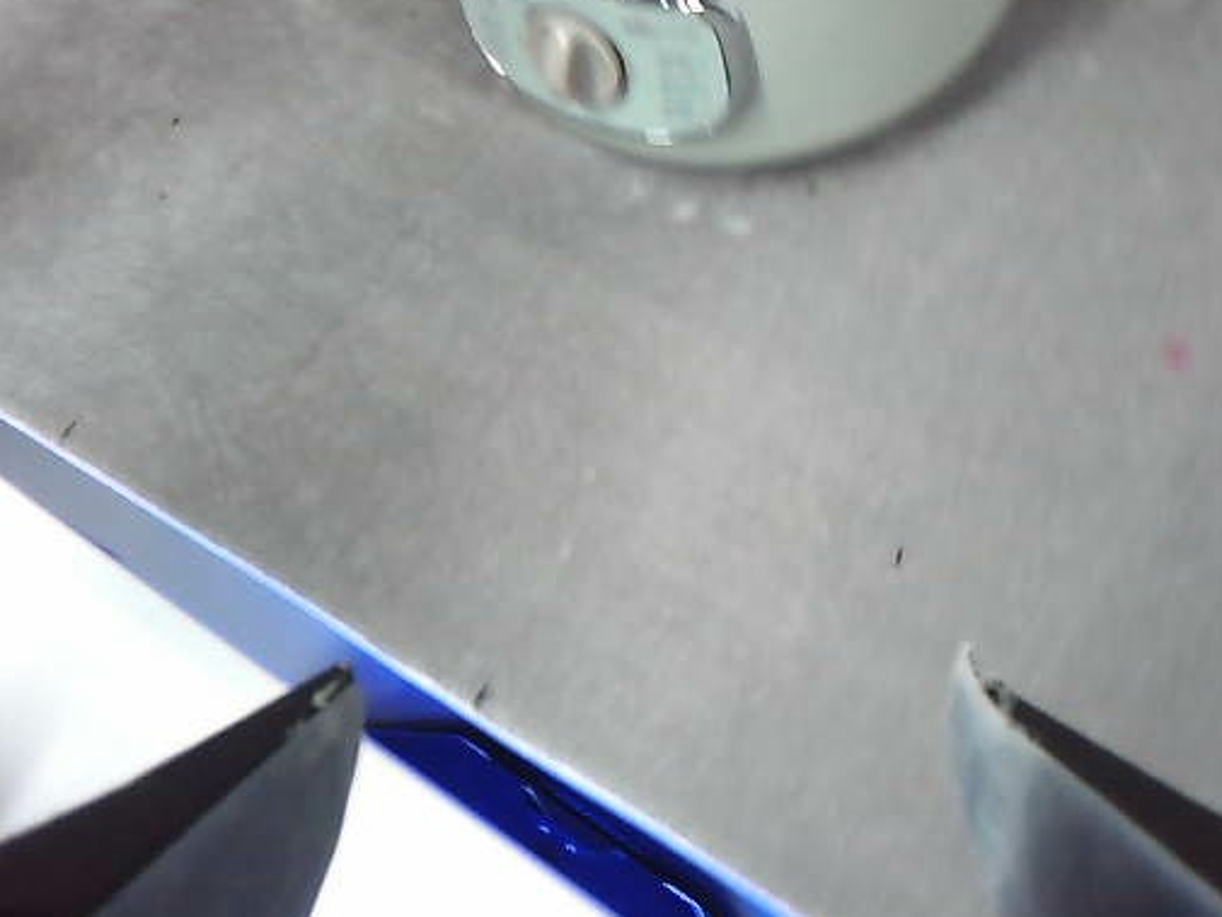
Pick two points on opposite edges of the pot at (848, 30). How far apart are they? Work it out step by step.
True size ≈ 20.1 cm
Opposite edges: (470, 38), (988, 38)
Apparent size = 988 - 470 = 518 px
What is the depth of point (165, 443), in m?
0.45
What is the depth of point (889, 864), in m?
0.36
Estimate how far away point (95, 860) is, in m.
0.08
